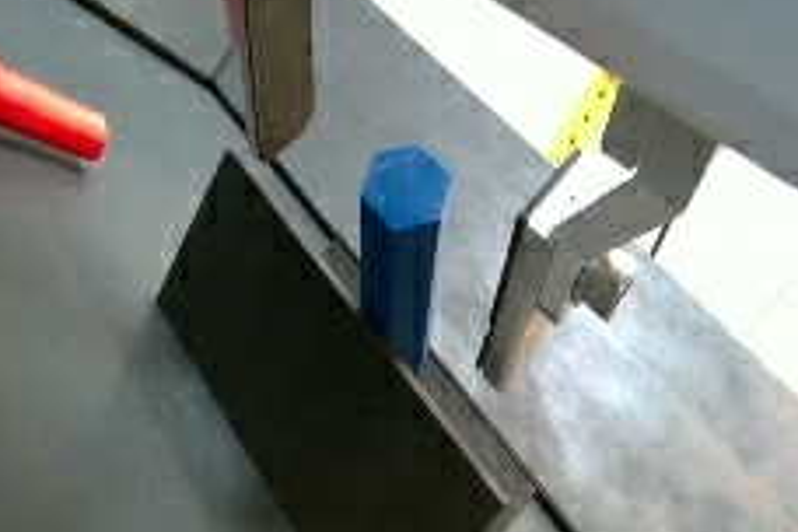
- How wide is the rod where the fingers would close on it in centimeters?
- 1.9 cm
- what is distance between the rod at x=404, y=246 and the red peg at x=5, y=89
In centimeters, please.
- 14.7 cm
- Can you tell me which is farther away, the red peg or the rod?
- the red peg
